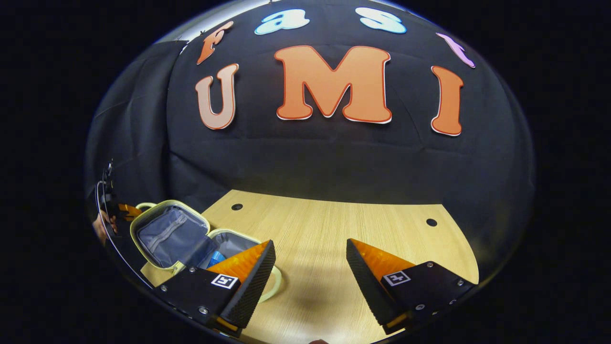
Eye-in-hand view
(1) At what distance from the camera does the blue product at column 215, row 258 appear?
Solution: 0.320 m
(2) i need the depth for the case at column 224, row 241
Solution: 0.398 m
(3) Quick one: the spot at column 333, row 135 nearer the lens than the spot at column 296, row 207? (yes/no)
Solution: yes
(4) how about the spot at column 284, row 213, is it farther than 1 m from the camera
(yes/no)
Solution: no
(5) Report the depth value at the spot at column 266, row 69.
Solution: 0.396 m
